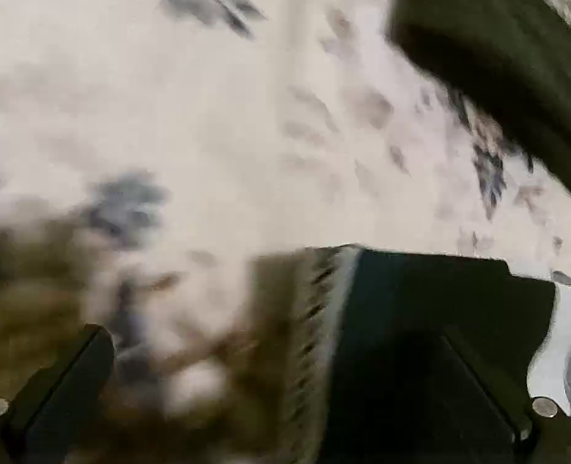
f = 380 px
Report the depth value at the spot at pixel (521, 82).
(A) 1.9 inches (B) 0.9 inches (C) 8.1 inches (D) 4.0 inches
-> C
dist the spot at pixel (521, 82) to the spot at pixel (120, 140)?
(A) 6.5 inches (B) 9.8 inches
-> B
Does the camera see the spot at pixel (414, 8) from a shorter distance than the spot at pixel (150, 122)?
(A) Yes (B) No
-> B
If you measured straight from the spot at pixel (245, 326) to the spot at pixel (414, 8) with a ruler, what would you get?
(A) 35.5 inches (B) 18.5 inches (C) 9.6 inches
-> C
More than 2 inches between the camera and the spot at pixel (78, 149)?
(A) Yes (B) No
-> A
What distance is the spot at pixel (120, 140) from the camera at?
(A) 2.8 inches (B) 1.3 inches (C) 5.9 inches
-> C
